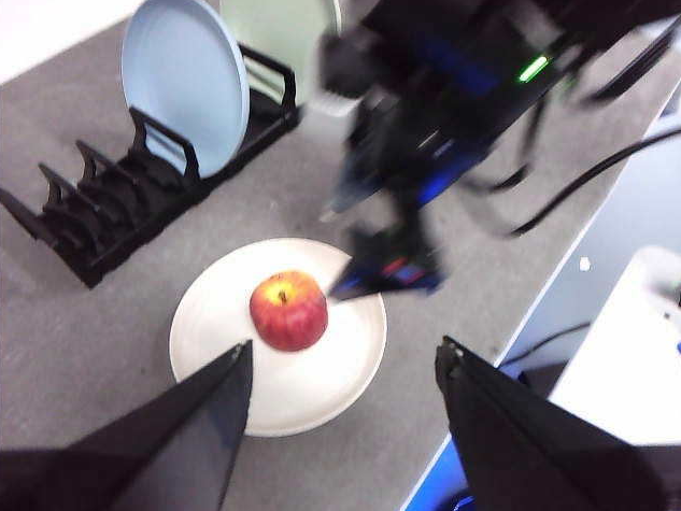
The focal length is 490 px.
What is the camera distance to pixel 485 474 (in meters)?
0.101

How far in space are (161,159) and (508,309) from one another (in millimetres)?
428

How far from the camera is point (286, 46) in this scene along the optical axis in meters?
0.628

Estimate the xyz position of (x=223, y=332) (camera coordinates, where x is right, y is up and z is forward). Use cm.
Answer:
(-11.6, -7.7, 48.5)

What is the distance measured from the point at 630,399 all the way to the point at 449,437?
0.521 ft

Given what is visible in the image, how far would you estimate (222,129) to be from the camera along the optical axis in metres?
0.549

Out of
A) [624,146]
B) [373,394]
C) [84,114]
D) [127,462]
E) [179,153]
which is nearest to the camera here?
[127,462]

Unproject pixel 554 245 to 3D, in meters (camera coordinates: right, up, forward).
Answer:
(0.233, 0.011, 0.531)

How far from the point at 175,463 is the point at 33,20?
2.812 feet

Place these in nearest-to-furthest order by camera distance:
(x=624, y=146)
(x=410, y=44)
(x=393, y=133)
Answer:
(x=410, y=44) < (x=393, y=133) < (x=624, y=146)

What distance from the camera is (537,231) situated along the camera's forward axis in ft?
1.784

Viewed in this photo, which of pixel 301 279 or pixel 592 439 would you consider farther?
pixel 301 279

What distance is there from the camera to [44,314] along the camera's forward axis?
501mm

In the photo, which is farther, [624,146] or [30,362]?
[624,146]

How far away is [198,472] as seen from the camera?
0.095 meters

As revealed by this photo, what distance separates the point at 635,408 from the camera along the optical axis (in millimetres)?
414

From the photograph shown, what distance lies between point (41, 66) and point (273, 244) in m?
0.516

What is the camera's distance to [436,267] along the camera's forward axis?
0.308 metres

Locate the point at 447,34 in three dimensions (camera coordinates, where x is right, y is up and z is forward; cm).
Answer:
(5.1, 10.6, 23.4)

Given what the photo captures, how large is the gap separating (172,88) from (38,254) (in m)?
0.239

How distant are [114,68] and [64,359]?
470mm

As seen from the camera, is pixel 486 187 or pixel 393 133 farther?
pixel 486 187

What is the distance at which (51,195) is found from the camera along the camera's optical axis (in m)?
0.548
